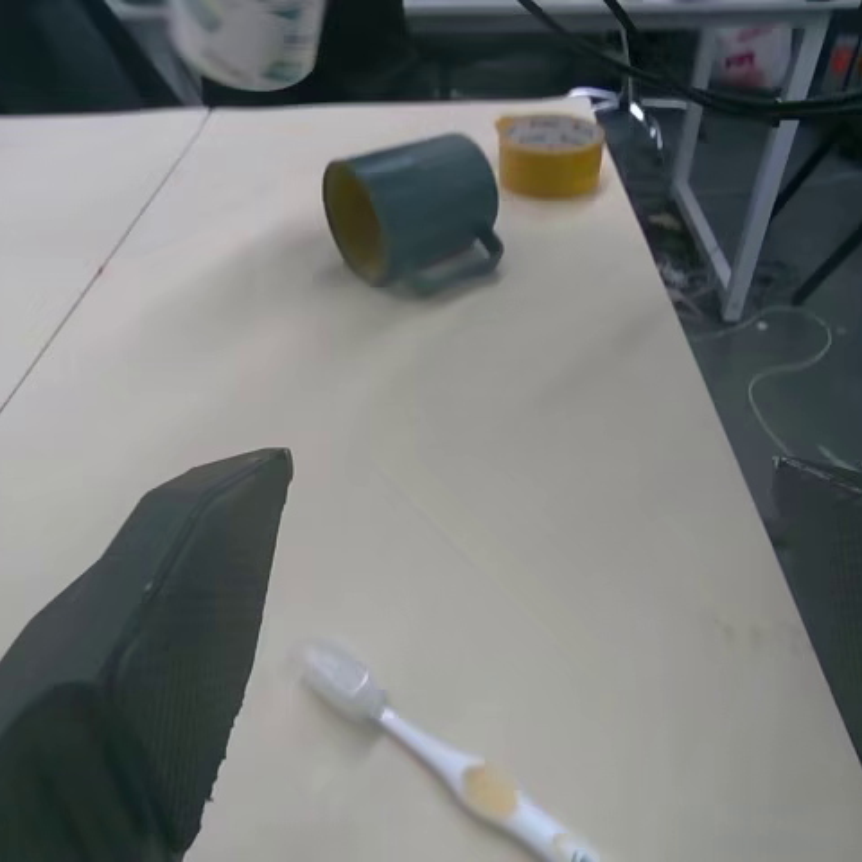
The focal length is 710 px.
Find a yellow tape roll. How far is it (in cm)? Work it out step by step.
Pixel: (552, 151)
Endpoints: (500, 157), (602, 157)
Size in the image = 602 - 500 = 102 px
Real size ≈ 8.5 cm
Distance from the camera = focal length × real size / size in the image = 710 × 8.5 / 102 = 59.2 cm
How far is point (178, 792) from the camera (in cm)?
6.7
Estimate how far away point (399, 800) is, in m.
0.247
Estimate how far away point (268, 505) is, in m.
0.093
